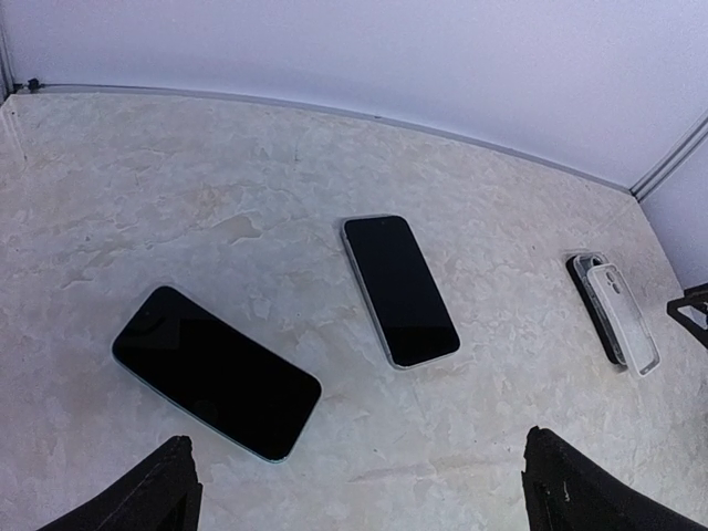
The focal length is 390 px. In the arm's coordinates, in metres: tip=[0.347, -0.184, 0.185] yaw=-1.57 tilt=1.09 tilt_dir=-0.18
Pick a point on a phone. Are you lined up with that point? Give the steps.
Phone: pixel (239, 387)
Spot straight below the gripper: (274, 484)
Offset right in the picture ~ -0.029 m
Offset up in the picture ~ 0.065 m
Picture right, in the arm's axes = (cos(yaw), sin(yaw)) = (cos(-1.57), sin(-1.57)) = (0.001, -1.000)
Picture up, in the arm's axes = (-sin(yaw), cos(yaw)) = (1.000, 0.001)
Move = offset right * picture right + offset up * picture up = -0.029 * (0.001, -1.000) + 0.065 * (1.000, 0.001) = (0.065, 0.029) m
Goal = tip + move = (0.347, -0.184) + (0.065, 0.029) = (0.412, -0.155) m
Length of the move = sqrt(0.065**2 + 0.029**2) = 0.071 m
Lined up (within 0.02 m)? 0.071 >= 0.02, so no
